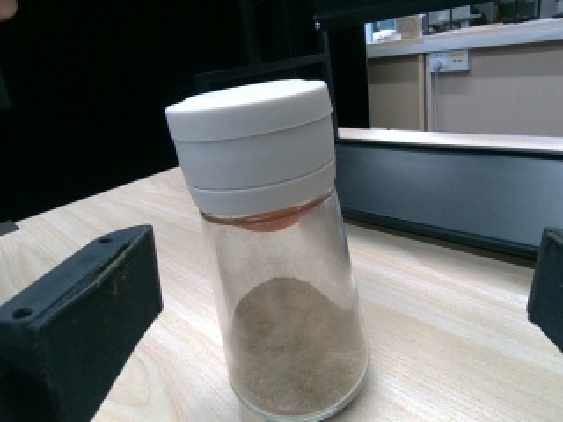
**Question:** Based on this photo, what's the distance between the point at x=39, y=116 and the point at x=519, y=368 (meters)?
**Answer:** 1.33 m

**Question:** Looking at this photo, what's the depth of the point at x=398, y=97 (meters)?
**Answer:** 1.84 m

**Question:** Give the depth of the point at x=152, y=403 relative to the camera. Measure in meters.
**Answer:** 0.20 m

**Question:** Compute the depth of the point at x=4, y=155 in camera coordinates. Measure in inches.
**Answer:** 44 in

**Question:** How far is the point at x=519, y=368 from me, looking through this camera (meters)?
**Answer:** 0.18 m

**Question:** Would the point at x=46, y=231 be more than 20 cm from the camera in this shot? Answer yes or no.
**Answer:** yes

